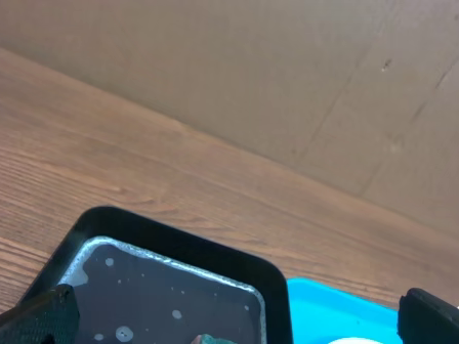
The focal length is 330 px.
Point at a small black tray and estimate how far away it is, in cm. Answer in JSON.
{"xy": [169, 287], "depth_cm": 28.9}
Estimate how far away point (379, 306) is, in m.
0.374
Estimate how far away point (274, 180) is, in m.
0.560
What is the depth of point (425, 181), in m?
0.648
